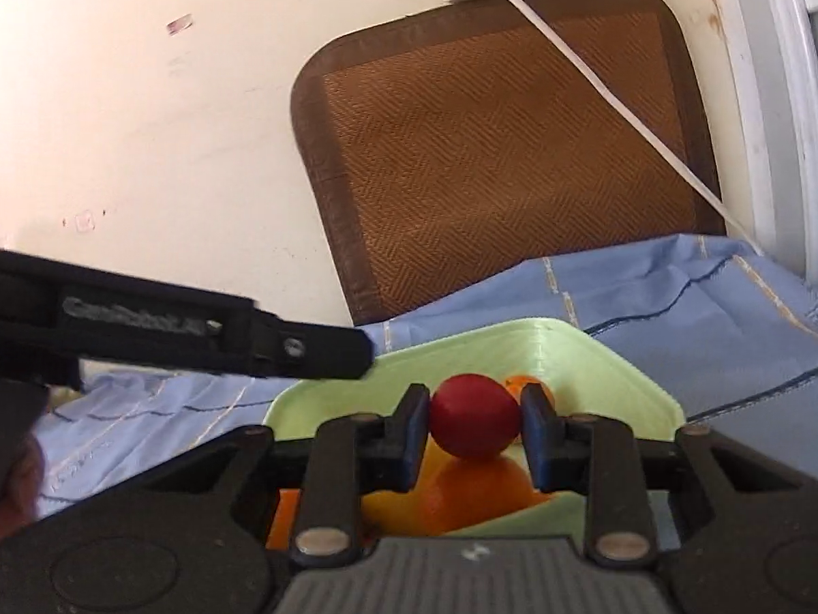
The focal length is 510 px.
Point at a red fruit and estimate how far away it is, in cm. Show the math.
Pixel: (474, 421)
Opposite edges: (475, 374), (475, 458)
Size in pixels = 458 - 374 = 84 px
True size ~ 2.3 cm
Distance from the camera = focal length * true size / size in pixels = 510 * 2.3 / 84 = 14.0 cm
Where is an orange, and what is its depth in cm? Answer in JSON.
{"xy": [467, 492], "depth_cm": 14.8}
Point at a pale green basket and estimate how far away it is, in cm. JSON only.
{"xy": [587, 378], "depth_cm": 24.7}
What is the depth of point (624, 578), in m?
0.05
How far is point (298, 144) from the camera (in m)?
0.45
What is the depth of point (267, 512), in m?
0.08
